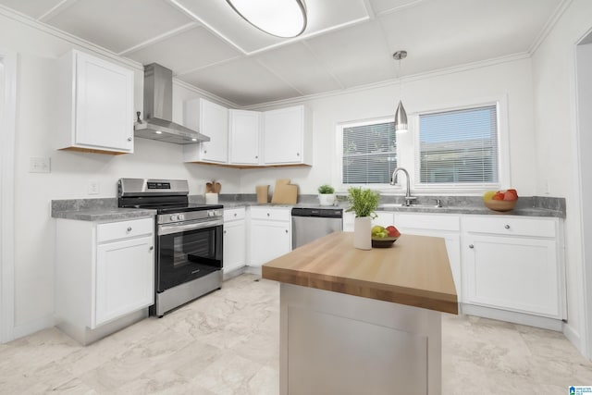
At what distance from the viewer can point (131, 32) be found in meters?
2.37

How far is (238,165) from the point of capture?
154 inches

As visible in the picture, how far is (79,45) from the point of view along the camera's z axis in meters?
2.47

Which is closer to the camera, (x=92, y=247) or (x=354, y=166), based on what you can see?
(x=92, y=247)

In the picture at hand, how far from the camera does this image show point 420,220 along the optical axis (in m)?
2.69

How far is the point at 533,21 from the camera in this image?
2270mm

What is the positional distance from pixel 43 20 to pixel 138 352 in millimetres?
2791

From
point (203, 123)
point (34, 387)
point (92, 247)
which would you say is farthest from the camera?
point (203, 123)

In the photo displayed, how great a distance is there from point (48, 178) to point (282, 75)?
2592mm

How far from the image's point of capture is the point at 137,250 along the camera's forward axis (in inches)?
89.9

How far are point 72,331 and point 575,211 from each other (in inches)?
159

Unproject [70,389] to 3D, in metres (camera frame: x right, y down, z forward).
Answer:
(-1.34, 1.14, 1.57)

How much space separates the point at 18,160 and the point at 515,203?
14.4ft

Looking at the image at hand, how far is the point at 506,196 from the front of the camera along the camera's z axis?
2430mm

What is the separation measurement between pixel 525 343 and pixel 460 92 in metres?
2.58

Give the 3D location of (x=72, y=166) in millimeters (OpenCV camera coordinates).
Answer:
(-2060, -282, 2432)

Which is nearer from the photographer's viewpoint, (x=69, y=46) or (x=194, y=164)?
(x=69, y=46)

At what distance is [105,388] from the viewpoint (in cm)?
158

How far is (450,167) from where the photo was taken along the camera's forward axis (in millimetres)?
3176

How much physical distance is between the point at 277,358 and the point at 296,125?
2.90 m

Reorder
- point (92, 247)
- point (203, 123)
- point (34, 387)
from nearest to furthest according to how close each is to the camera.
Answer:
point (34, 387), point (92, 247), point (203, 123)

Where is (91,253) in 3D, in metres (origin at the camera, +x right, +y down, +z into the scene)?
(-1.55, 0.42, 1.99)

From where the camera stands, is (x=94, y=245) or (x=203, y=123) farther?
(x=203, y=123)
